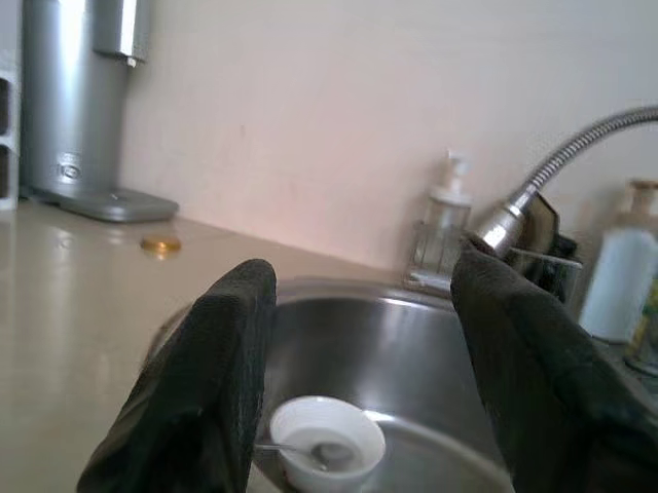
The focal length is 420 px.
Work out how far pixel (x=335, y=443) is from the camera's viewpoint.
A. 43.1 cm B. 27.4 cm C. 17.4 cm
A
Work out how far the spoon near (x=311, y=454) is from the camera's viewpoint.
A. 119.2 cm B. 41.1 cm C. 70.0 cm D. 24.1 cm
B
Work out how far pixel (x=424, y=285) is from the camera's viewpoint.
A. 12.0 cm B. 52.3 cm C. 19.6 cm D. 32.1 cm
B
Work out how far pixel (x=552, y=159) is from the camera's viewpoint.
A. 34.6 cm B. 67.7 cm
A
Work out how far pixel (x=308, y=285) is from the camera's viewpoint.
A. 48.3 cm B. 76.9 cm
A
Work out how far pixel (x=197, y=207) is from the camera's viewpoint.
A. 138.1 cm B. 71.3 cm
B
